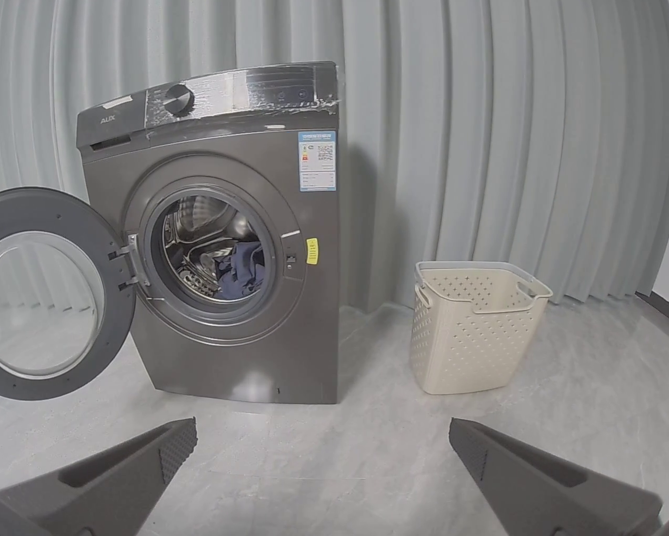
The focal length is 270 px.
Taking the spot at x=327, y=196 as the reference, the spot at x=406, y=157 is farther away by 51.2 cm.
The distance from the camera to the spot at x=385, y=396 comes out to 78.0 cm.
Going straight from the spot at x=333, y=398 to the spot at x=406, y=157 covers 89.9 cm.
Measured from the camera, the spot at x=333, y=398 is 71.8 cm away.
